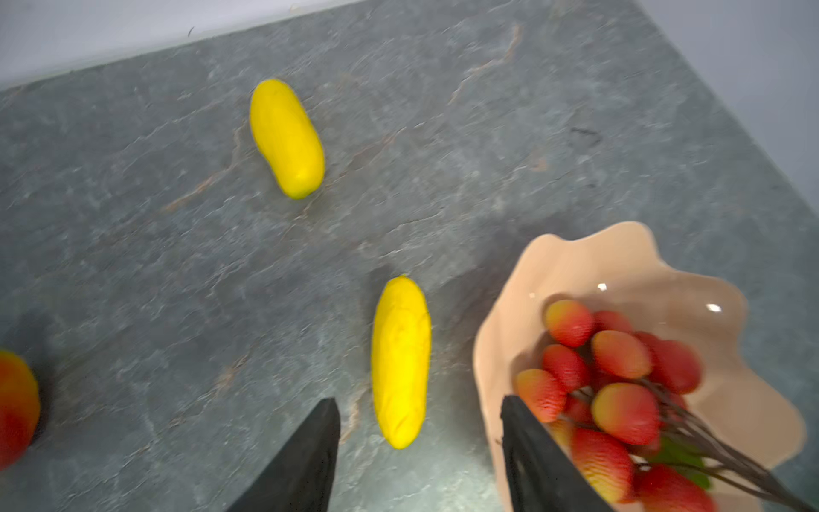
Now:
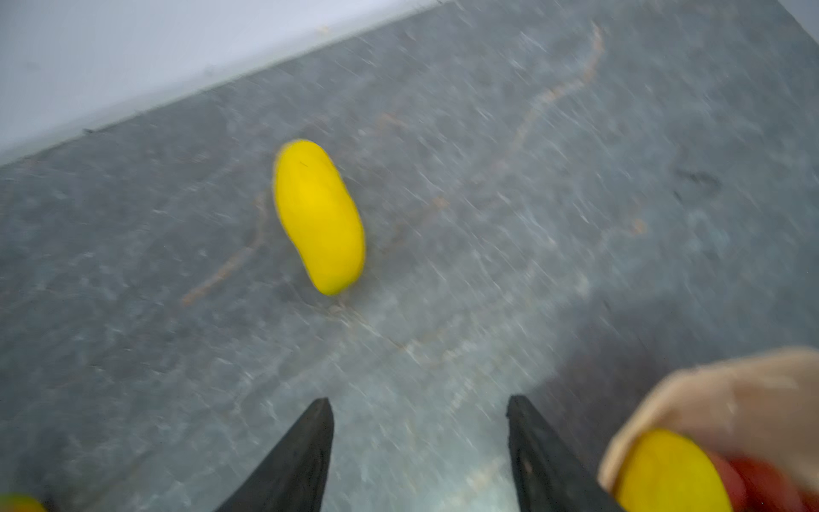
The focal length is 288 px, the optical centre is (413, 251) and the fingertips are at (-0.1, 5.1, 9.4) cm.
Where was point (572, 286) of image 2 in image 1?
[490, 205]
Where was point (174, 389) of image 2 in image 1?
[155, 278]
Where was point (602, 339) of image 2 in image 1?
[511, 243]
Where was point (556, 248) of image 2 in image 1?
[479, 177]
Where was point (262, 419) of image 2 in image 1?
[233, 300]
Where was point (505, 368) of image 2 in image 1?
[437, 262]
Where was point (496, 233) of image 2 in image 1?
[432, 165]
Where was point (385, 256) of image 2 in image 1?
[342, 179]
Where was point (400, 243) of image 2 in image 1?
[355, 170]
